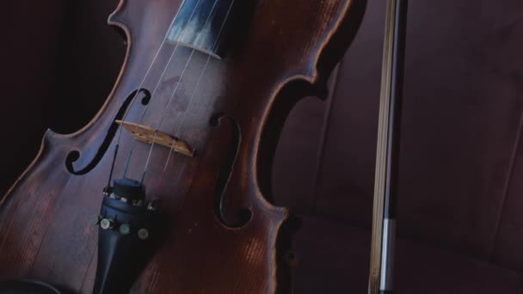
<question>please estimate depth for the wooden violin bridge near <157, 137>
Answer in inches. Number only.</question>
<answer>15.3</answer>
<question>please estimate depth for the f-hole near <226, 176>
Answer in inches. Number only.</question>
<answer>15.3</answer>
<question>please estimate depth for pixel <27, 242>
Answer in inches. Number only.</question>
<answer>15.3</answer>
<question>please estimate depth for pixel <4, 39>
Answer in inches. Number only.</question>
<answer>19.2</answer>
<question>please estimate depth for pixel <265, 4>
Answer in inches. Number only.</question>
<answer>16.8</answer>
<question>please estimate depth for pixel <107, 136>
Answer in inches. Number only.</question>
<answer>16.1</answer>
